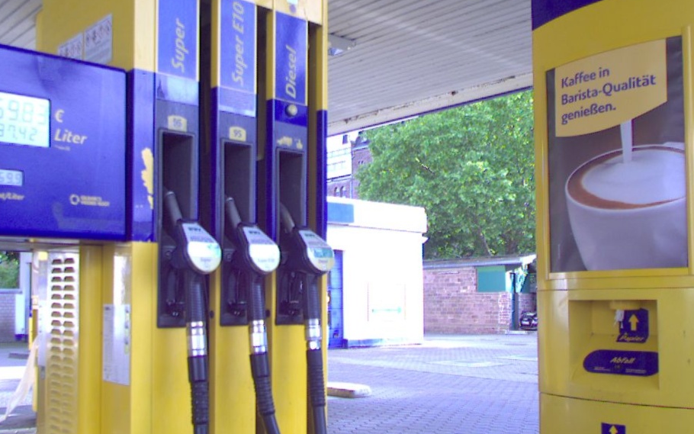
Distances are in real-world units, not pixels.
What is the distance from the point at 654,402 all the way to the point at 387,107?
6332 millimetres

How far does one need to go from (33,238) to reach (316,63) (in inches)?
29.0

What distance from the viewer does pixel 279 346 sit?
34.7 feet

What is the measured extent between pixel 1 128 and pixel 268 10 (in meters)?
0.60

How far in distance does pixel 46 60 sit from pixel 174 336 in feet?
64.9

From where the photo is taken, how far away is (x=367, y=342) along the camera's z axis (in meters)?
23.9

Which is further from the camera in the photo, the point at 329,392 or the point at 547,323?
the point at 329,392

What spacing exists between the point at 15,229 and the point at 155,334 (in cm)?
1953

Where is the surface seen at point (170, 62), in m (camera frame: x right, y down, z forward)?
(-0.40, -0.33, 1.69)

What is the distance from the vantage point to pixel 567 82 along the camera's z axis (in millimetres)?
3865

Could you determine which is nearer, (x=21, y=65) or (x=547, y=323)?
(x=21, y=65)

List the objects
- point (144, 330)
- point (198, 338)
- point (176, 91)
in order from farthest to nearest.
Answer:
point (144, 330)
point (198, 338)
point (176, 91)

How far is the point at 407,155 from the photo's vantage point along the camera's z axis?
40406 millimetres

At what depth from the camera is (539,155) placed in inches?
158

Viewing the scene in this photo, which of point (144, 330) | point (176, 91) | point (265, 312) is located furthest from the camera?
point (144, 330)

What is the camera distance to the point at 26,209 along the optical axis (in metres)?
1.43

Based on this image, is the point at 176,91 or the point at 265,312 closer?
the point at 176,91

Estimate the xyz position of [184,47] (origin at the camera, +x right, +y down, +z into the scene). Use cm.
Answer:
(-37, -37, 173)

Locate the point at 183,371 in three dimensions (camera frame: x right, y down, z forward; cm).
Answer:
(-337, 305, 1521)

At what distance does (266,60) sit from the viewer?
1625 millimetres

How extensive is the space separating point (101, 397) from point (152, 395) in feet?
7.80

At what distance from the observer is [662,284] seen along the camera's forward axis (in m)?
3.51

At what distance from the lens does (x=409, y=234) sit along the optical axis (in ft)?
84.6
